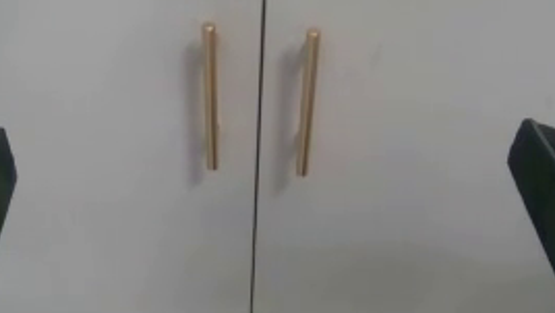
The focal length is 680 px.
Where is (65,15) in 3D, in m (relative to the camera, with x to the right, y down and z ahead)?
(-0.175, -0.116, 0.547)

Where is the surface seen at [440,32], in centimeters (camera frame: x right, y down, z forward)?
(12.5, -9.7, 55.2)

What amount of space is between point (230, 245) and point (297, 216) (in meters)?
0.09

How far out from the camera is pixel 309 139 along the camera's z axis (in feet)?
1.98

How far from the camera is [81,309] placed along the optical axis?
32.34 inches

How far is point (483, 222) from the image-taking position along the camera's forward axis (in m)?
0.70

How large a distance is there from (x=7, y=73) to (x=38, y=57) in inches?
1.49

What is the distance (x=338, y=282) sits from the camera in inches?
30.32

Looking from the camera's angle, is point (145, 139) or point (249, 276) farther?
point (249, 276)

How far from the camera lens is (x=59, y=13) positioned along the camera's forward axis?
1.790 feet

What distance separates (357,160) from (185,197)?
0.580 feet

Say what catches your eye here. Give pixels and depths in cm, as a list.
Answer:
- cupboard doors [34,212]: 70.7 cm

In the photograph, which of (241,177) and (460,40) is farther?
(241,177)

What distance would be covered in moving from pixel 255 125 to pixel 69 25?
185mm

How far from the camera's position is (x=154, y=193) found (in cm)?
68.4

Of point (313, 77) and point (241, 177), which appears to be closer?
point (313, 77)

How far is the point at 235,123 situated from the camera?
0.62 meters

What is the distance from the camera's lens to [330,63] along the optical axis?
0.57m
